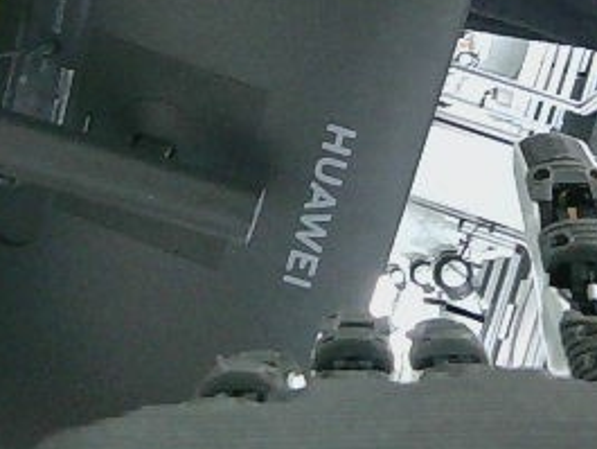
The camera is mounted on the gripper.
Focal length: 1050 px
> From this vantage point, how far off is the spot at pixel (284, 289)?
Approximately 66.5 centimetres
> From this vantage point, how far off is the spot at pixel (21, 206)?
Approximately 70.6 centimetres
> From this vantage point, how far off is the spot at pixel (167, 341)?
Approximately 69.8 centimetres
